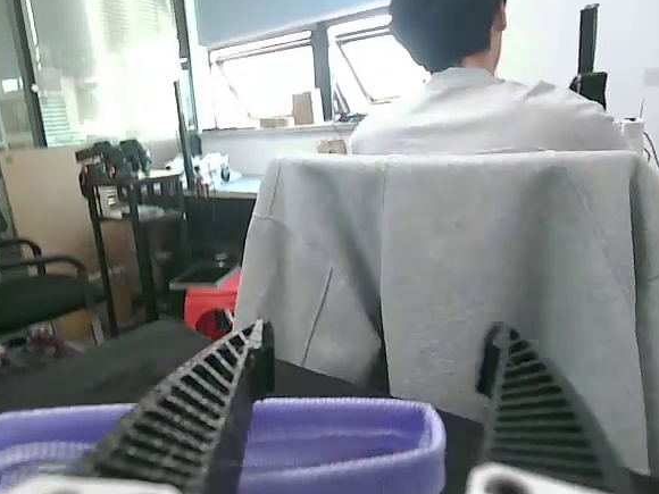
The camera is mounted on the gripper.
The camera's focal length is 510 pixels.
### How far is point (526, 227) from me, looking through this camera? Answer in m.
About 0.553 metres

### How far is point (601, 245) from me, looking through this camera? Answer in m.
About 0.520 metres

### Which is further into the scene, point (636, 244) or point (141, 471)?
Point (636, 244)

### What's the depth of point (633, 268) in this frame? Answer in m.
About 0.515 metres

### What is the depth value of point (92, 396)? Answer in m.
About 0.551 metres

### Measure how far point (526, 227) and point (601, 245) are from each other. Answer in m.
About 0.074 metres

### From where this photo was taken, how far away is point (370, 335)? Answer in m.
About 0.688 metres

